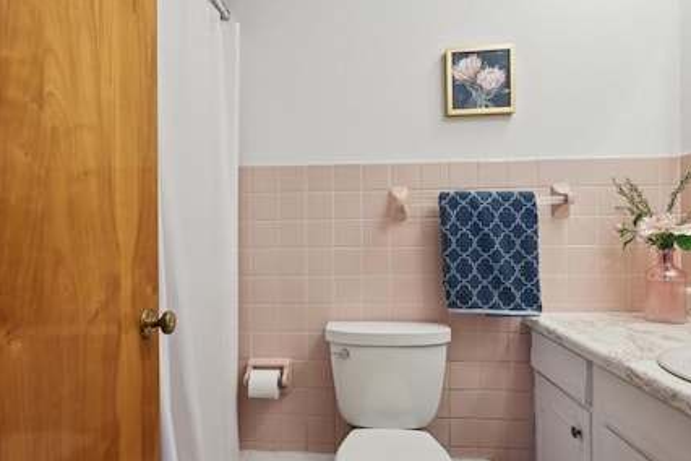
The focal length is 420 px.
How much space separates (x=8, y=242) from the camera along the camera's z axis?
50 centimetres

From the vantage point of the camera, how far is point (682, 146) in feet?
5.20

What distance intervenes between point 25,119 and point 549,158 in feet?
5.21

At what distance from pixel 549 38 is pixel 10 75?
5.53 ft

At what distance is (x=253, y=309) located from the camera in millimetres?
1642

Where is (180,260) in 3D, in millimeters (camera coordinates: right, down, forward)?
(-434, 80, 1099)

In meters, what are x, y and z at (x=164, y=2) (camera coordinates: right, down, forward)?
(-0.48, -0.61, 1.13)

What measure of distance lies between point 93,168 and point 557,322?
139 cm

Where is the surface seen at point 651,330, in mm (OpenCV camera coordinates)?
(908, 299, 1284)

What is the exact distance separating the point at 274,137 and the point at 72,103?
1.08 meters

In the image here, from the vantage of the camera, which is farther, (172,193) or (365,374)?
(365,374)

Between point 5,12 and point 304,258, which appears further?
point 304,258

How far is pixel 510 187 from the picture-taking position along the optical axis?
1609 mm

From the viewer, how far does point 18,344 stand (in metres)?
0.52

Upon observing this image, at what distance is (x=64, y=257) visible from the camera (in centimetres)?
60

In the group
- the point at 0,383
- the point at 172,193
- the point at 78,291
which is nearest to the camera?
the point at 0,383

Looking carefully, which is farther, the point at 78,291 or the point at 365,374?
the point at 365,374

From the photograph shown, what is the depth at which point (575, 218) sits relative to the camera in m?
1.60

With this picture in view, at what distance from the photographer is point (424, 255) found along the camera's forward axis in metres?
1.62

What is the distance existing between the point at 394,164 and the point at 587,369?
0.91 metres

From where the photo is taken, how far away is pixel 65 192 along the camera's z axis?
0.60m

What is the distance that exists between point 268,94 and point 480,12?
33.8 inches

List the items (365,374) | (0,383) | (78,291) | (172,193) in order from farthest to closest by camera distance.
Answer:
(365,374) > (172,193) > (78,291) > (0,383)
